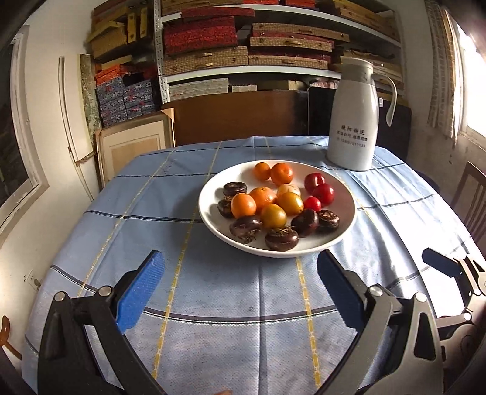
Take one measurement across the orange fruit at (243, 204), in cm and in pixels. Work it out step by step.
Actual size: about 3.4 cm
Opposite edges: (230, 207), (254, 202)
Size in the image = sqrt((254 - 230)^2 + (207 - 202)^2) = 25 px
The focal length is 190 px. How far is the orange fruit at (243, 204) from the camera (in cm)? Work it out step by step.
Distance = focal length * actual size / size in the image = 190 * 3.4 / 25 = 25.8 cm
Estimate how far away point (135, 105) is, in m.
1.084
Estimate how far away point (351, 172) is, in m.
0.418
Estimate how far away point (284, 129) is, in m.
1.145
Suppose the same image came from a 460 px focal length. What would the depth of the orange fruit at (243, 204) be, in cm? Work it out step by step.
Distance = focal length * actual size / size in the image = 460 * 3.4 / 25 = 62.6 cm
